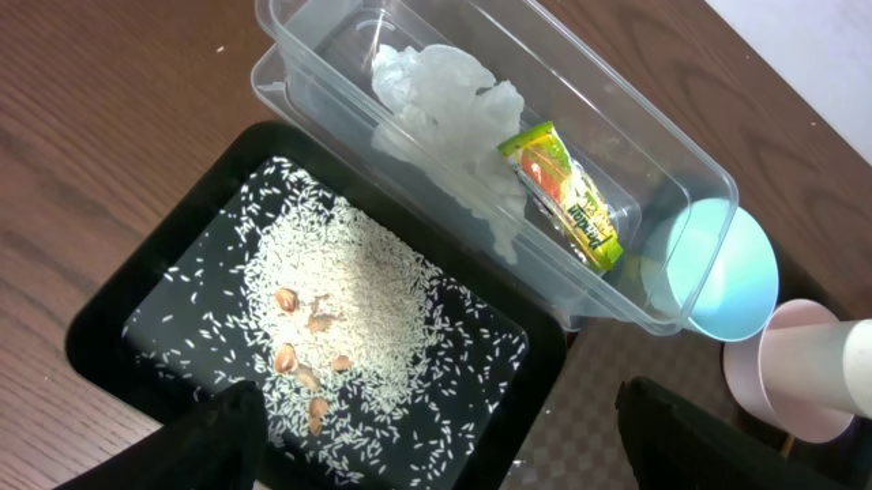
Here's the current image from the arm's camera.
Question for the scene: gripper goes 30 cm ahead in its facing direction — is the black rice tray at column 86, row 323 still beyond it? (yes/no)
No
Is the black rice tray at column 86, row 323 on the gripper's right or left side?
Left
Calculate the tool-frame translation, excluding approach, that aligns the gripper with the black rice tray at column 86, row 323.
Left: 20.8 cm, down: 8.3 cm
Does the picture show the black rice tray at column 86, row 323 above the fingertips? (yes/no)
Yes
